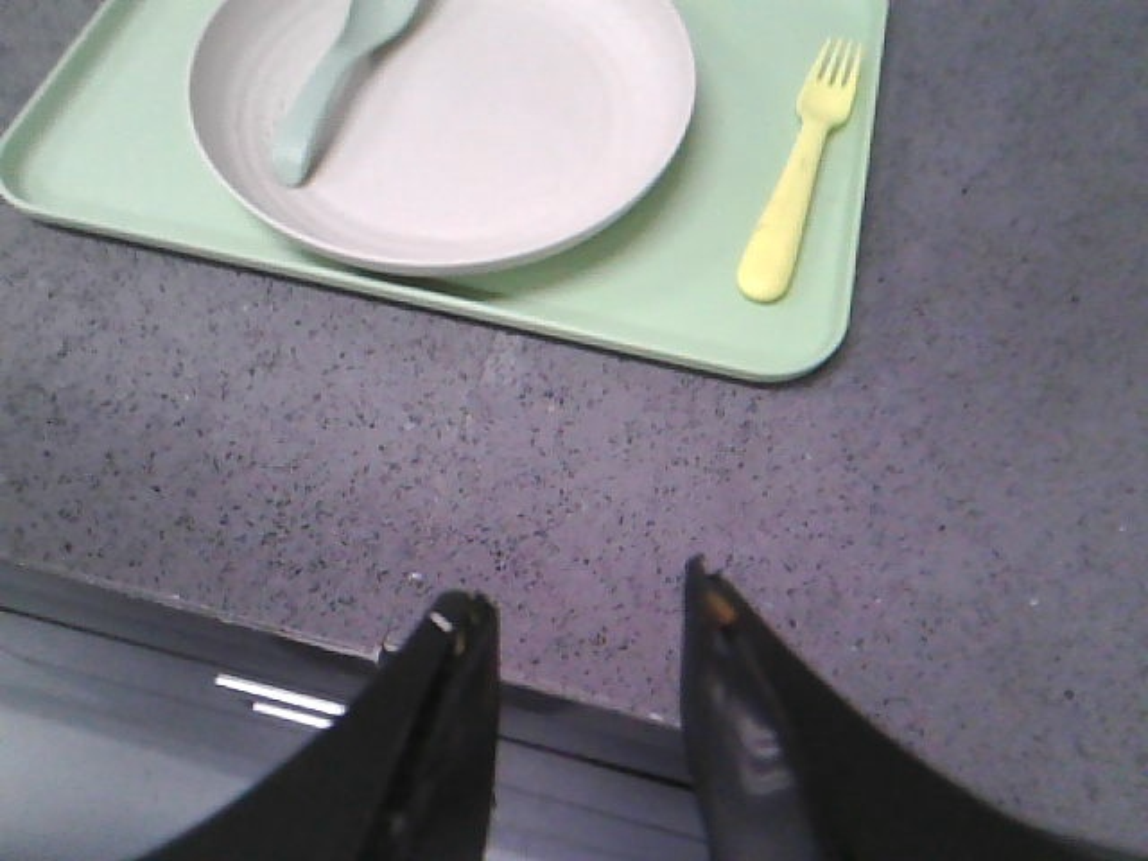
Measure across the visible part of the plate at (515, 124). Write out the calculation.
True size ≈ 20.8 cm
Edges: (196, 138), (682, 138)
Apparent size = 682 − 196 = 486 px
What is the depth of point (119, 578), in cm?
31.6
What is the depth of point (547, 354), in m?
0.36
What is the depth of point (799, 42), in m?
0.46
